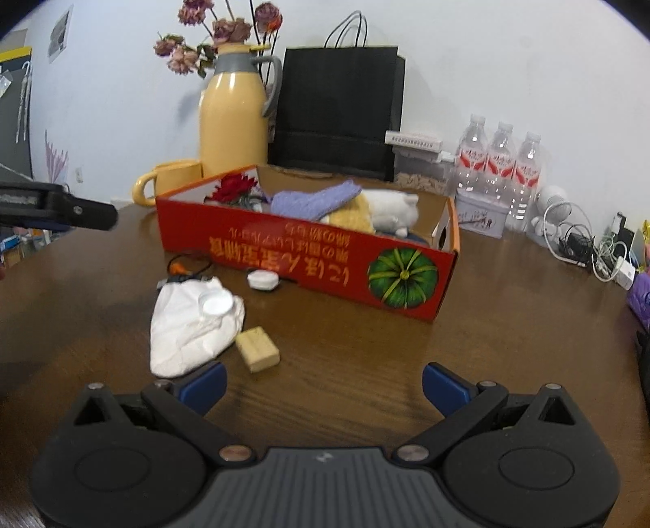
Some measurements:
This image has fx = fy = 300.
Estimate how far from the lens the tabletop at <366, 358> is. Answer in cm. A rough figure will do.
22 cm

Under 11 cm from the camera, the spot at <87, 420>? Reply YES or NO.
YES

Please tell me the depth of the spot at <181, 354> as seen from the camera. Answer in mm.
192 mm

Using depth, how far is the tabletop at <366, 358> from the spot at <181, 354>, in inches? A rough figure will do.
5 in

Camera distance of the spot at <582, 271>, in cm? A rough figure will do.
43 cm

